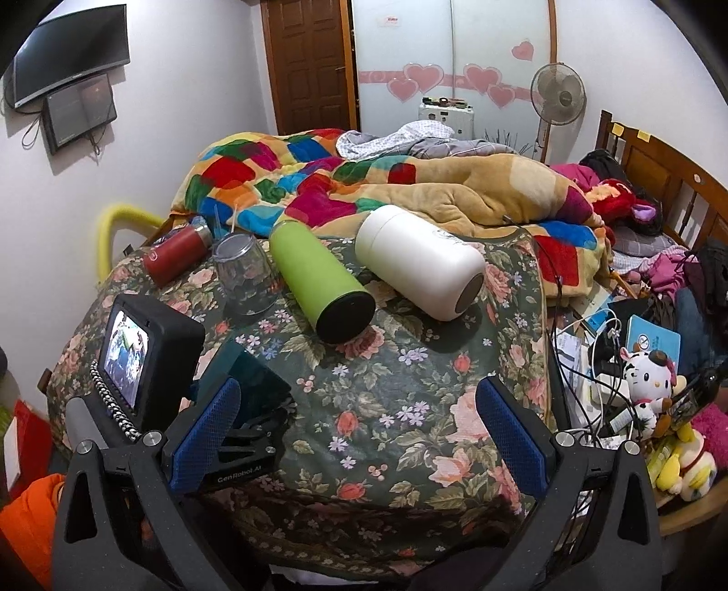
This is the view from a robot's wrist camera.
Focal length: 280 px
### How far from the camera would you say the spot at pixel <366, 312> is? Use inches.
10.7 inches.

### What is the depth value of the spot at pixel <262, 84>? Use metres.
2.039 metres.

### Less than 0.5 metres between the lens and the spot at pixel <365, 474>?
Yes.

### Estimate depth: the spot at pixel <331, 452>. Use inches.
8.3 inches.

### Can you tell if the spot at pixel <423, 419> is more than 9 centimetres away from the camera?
Yes.

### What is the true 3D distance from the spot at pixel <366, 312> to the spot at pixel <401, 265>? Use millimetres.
57 millimetres.

